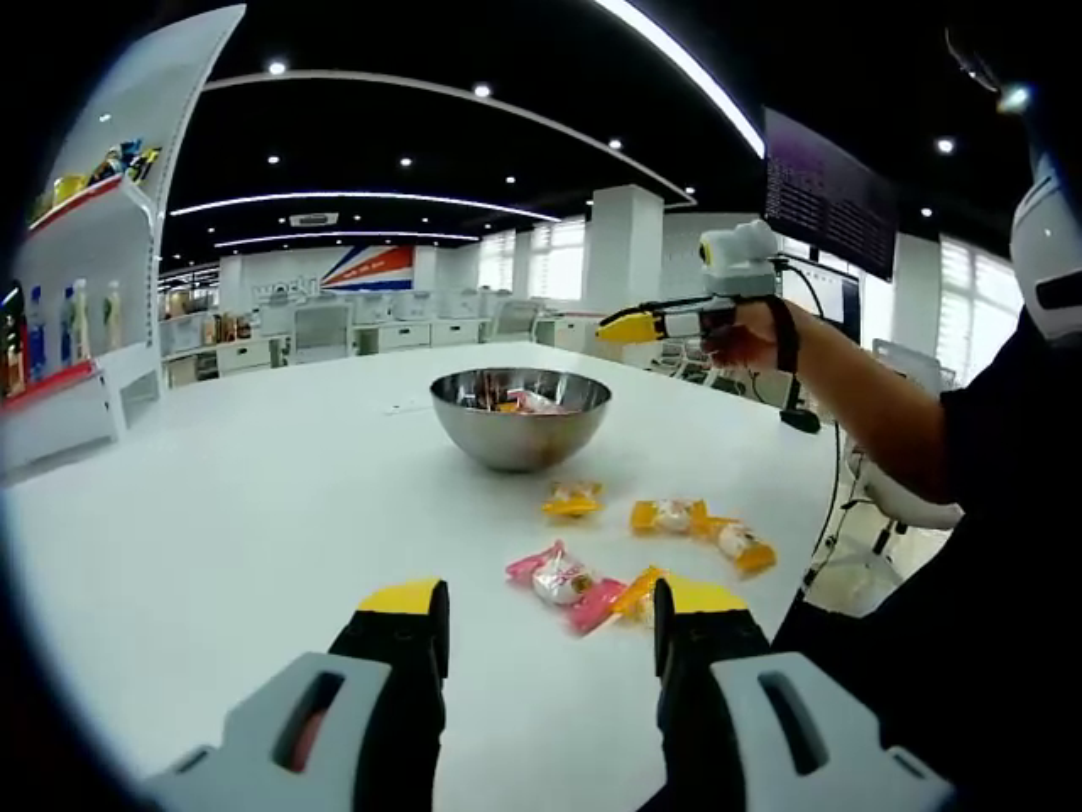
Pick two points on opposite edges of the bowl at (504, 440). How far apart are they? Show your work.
Physical size ≈ 15.5 cm
Opposite edges: (440, 419), (601, 419)
Size in the image = 601 - 440 = 161 px
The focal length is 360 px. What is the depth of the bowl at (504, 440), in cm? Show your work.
Distance from the camera = focal length * physical size / size in the image = 360 * 15.5 / 161 = 34.7 cm
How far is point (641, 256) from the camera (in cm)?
412.0
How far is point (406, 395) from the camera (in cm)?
64.1
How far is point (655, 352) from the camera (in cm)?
460.6
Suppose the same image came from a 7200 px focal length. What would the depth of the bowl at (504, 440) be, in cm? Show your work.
Distance from the camera = focal length * physical size / size in the image = 7200 * 15.5 / 161 = 693.2 cm
